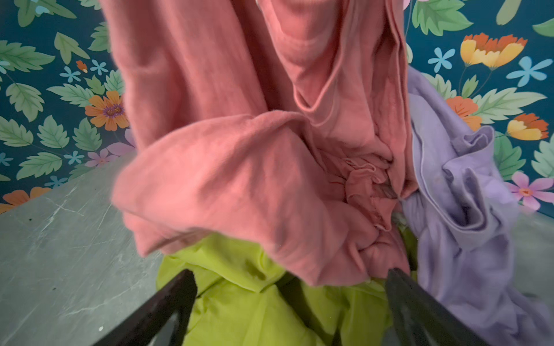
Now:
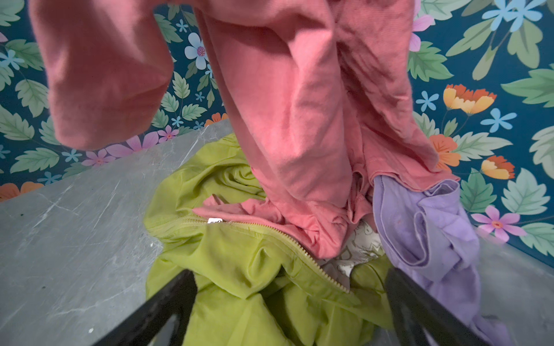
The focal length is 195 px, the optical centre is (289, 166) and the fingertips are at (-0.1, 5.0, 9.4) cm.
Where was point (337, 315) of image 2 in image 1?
[359, 300]
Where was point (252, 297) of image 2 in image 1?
[267, 290]
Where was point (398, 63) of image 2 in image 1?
out of view
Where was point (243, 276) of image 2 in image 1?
[255, 268]
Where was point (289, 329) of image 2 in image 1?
[310, 318]
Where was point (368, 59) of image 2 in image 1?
out of view
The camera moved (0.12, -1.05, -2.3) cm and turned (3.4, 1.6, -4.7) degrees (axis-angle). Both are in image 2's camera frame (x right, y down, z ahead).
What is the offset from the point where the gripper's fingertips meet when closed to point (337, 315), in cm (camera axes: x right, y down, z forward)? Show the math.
Same point in image 1: (359, 300)
Lens distortion: small
With the camera's turn undone = (359, 300) rotated by (-3.4, -1.6, 4.7) degrees = (344, 322)
Parallax in x = 344 - 337 = 7 px, too small to triangulate
Depth ≈ 20.3 cm
Right of the camera ≈ 5.0 cm
Down from the camera ≈ 14.6 cm
From the fingertips = (right, down, depth) - fingertips = (5.0, 14.6, 20.3) - (-0.1, 5.0, 9.4) = (5.1, 9.6, 10.9) cm
Between the fingers? no
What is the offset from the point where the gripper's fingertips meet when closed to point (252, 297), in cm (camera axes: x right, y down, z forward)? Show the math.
Same point in image 1: (267, 290)
Lens distortion: small
With the camera's turn undone = (267, 290) rotated by (-3.4, -1.6, 4.7) degrees = (249, 305)
Parallax in y = 305 - 297 = 8 px, too small to triangulate
Depth ≈ 19.7 cm
Right of the camera ≈ -3.8 cm
Down from the camera ≈ 12.5 cm
From the fingertips = (right, down, depth) - fingertips = (-3.8, 12.5, 19.7) - (-0.1, 5.0, 9.4) = (-3.7, 7.5, 10.3) cm
Between the fingers? no
